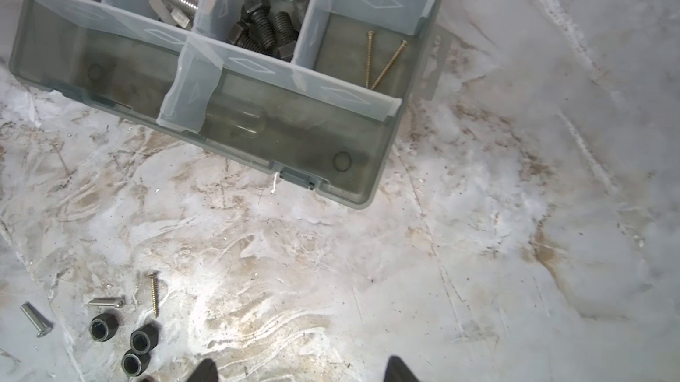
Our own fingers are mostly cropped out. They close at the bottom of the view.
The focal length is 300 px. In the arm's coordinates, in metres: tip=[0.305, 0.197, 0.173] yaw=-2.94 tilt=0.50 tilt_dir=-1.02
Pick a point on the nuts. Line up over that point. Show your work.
Nuts: at (132, 363)
Spot straight below the gripper: (332, 270)
Gap right in the picture ≈ -0.186 m
Gap up in the picture ≈ -0.086 m
Picture right, in the arm's axes = (cos(yaw), sin(yaw)) = (cos(-2.94), sin(-2.94)) = (-0.980, -0.200)
Picture up, in the arm's axes = (-sin(yaw), cos(yaw)) = (0.200, -0.980)
Move = gap right × picture right + gap up × picture up = -0.186 × (-0.980, -0.200) + (-0.086) × (0.200, -0.980) = (0.165, 0.121) m
Target = tip + move = (0.305, 0.197) + (0.165, 0.121) = (0.470, 0.318) m
Distance to move = √(0.165² + 0.121²) = 0.205 m
Lined up before moving (within 0.02 m)? 0.205 ≥ 0.02, so no
